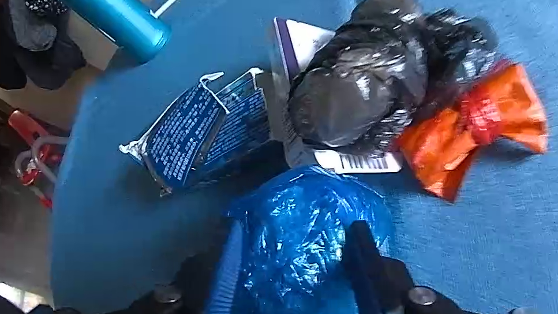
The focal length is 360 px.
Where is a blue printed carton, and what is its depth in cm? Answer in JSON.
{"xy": [203, 137], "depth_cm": 18.1}
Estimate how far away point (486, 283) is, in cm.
12.2
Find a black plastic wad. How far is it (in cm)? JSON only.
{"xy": [377, 79], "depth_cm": 12.8}
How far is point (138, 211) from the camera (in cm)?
27.4
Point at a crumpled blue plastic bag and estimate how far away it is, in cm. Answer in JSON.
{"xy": [302, 264], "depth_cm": 11.7}
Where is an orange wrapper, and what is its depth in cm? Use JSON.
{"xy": [480, 125], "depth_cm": 13.4}
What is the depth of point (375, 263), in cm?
9.3
